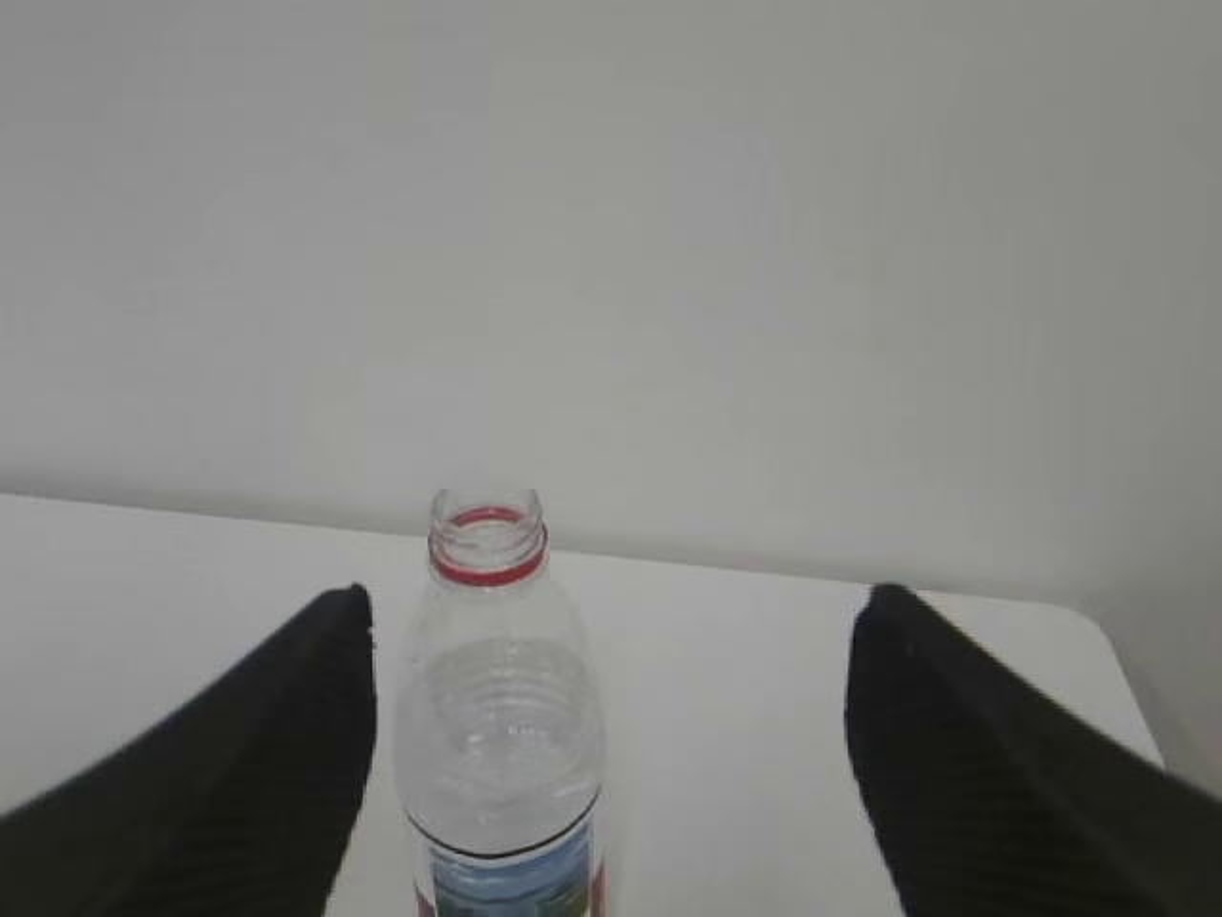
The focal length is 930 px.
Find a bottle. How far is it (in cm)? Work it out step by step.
Position in the image: (499, 711)
Edges: (395, 705), (598, 703)
Size in the image = sqrt((598 - 395)^2 + (705 - 703)^2) = 203 px
Real size ≈ 5.6 cm
Depth = focal length * real size / size in the image = 930 * 5.6 / 203 = 25.7 cm
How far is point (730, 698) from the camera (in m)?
0.456
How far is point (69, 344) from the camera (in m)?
0.525
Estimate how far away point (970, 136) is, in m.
0.411
